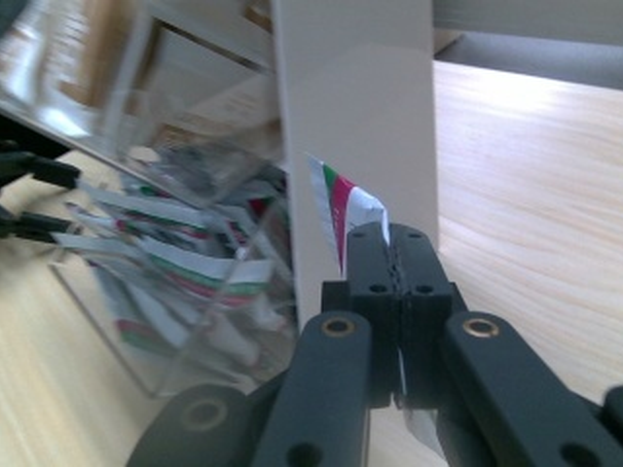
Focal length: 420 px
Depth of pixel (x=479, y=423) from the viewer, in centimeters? 5.6 cm
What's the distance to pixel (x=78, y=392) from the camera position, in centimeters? 27.7 cm
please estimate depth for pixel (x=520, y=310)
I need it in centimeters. 23.9 cm
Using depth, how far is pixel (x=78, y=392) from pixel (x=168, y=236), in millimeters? 152 mm
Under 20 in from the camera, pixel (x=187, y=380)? yes
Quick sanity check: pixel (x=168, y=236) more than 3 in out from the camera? yes
